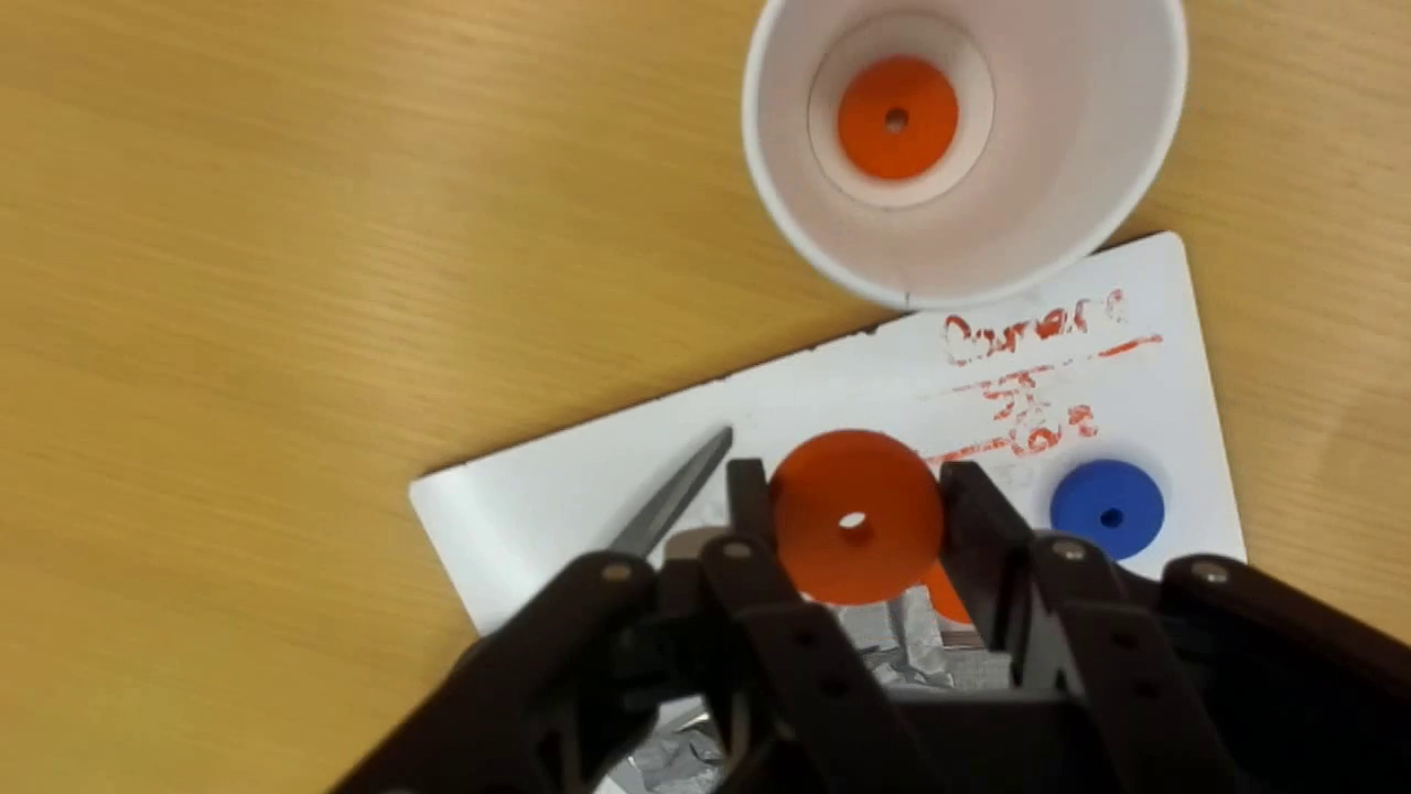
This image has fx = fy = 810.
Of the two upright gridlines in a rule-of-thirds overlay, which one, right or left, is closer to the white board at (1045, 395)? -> Right
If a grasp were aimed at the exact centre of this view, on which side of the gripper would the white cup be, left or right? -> Right
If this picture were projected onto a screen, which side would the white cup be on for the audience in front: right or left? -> Right
